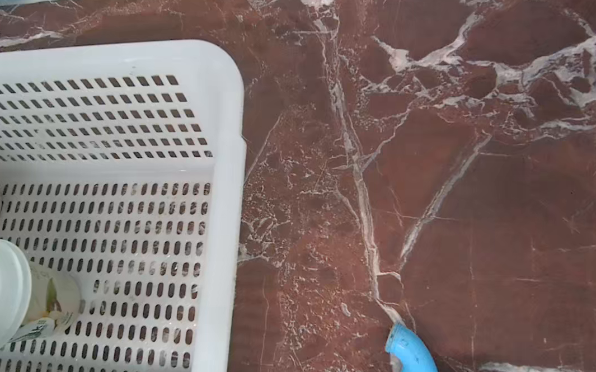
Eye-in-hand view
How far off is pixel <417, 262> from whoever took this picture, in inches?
10.8 inches
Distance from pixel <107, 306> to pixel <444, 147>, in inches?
11.5 inches
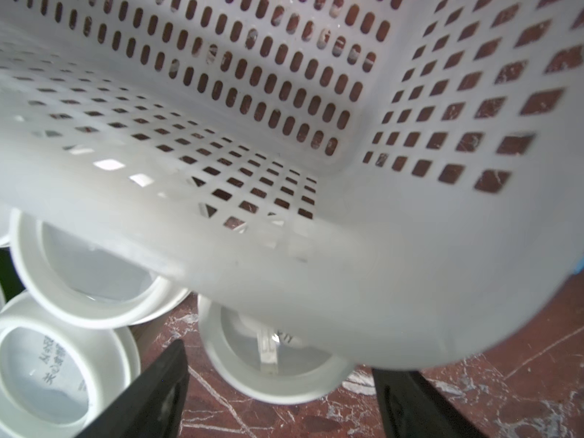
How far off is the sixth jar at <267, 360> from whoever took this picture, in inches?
4.1 inches
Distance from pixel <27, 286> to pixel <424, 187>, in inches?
5.9 inches
